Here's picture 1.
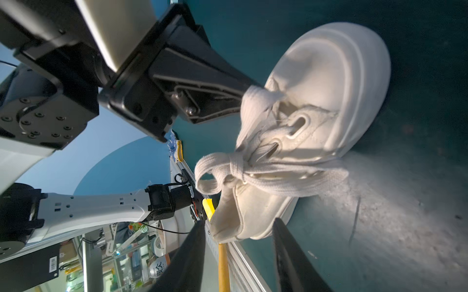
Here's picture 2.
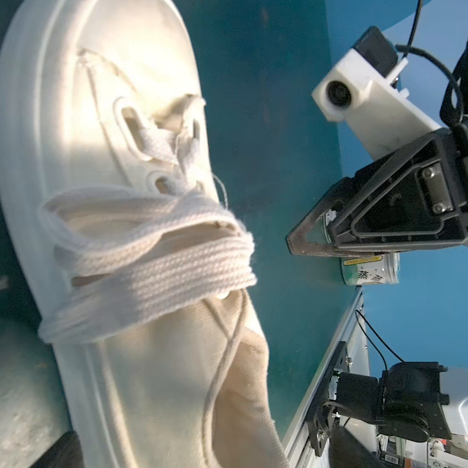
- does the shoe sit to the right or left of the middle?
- Left
